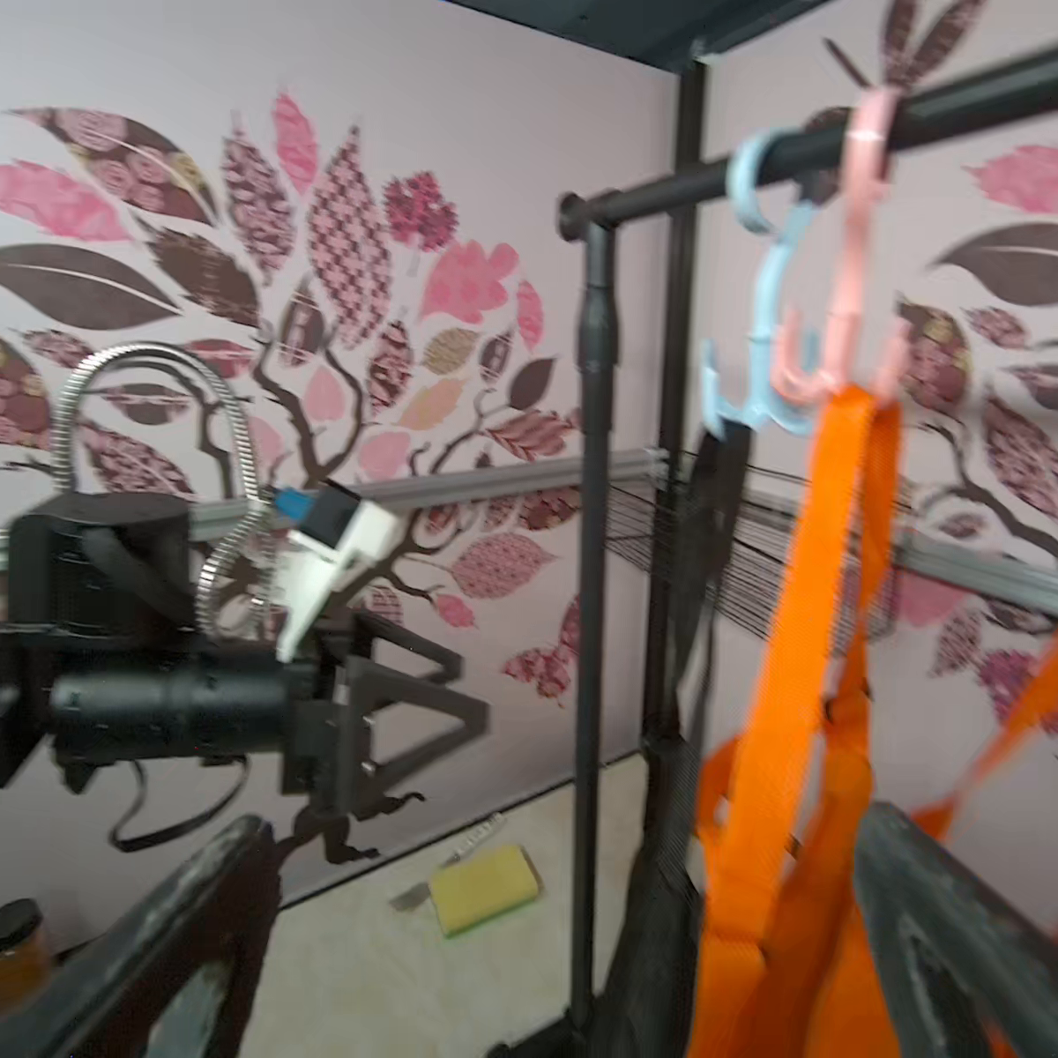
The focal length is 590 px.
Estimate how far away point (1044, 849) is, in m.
0.590
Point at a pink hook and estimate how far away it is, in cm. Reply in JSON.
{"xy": [807, 387], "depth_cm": 26.0}
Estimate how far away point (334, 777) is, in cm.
29.5
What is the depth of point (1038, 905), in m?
0.600
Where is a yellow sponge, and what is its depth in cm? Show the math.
Position in the image: (489, 883)
Edges: (435, 907), (531, 865)
Size in pixels = sqrt((531 - 435)^2 + (907 - 865)^2) = 105 px
Physical size: about 11.9 cm
Distance = focal length * physical size / size in pixels = 590 * 11.9 / 105 = 66.9 cm
